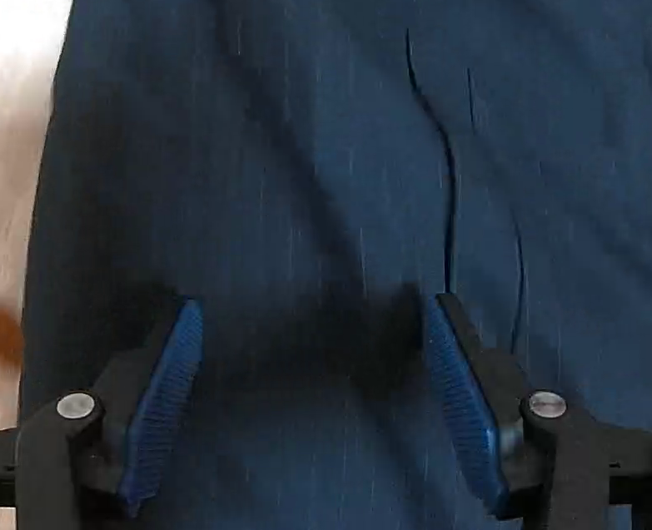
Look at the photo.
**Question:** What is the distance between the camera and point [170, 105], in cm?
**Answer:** ~13.8 cm

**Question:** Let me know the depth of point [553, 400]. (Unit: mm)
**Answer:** ~82 mm

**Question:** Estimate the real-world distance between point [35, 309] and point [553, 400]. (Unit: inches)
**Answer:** ~5.0 in

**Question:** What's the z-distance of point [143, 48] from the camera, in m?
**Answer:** ~0.140 m

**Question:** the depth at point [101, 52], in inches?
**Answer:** ~5.5 in

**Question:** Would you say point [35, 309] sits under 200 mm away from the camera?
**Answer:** Yes

